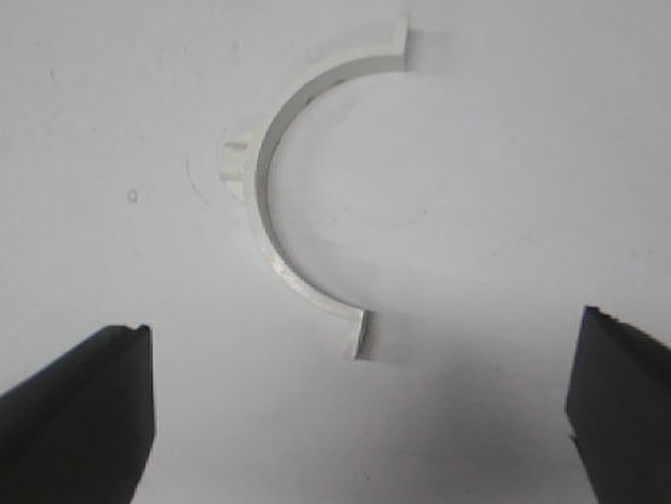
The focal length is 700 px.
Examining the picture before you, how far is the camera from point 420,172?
0.311 meters

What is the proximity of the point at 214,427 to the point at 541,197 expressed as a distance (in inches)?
6.78

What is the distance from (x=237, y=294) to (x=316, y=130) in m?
0.083

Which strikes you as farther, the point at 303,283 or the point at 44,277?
the point at 44,277

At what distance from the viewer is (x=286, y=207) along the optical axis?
0.318m

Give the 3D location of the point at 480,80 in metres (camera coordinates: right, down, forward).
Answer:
(0.066, -0.078, 0.313)

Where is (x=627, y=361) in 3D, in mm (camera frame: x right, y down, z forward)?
(42, 16, 101)

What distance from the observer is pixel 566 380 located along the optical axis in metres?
0.289

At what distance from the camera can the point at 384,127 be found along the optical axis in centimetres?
31.6

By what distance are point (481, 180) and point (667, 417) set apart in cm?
22.5

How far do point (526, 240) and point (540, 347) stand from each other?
0.045 meters

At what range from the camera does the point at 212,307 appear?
0.316 metres

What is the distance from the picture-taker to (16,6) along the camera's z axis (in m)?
0.350

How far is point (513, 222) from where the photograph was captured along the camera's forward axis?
0.302 metres

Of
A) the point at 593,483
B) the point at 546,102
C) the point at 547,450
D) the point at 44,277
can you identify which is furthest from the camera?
the point at 44,277

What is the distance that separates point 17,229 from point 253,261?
11.2cm

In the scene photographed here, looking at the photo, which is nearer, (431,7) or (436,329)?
(436,329)

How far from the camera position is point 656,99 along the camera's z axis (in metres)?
0.301

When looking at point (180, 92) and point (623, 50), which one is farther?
point (180, 92)

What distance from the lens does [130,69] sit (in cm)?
33.7

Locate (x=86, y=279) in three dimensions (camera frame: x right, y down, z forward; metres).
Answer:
(-0.113, 0.012, 0.325)

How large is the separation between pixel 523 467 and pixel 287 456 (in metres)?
0.097

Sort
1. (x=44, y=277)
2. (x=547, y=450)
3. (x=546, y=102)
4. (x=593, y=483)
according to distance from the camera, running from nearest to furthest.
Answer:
(x=593, y=483)
(x=547, y=450)
(x=546, y=102)
(x=44, y=277)
